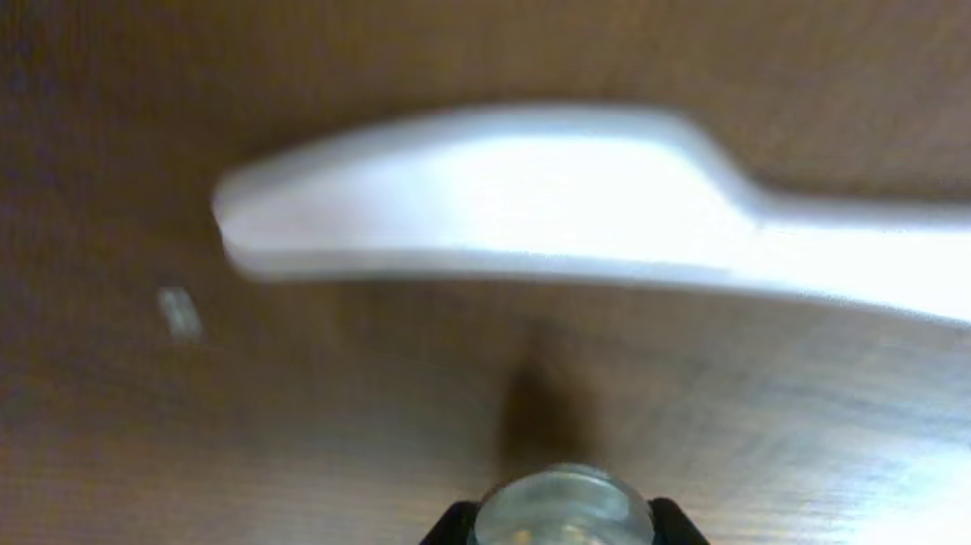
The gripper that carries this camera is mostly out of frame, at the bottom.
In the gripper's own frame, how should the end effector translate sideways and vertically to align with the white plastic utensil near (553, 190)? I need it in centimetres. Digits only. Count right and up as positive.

[-0.2, 4.8]

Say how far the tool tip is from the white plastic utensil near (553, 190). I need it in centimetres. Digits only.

5.7

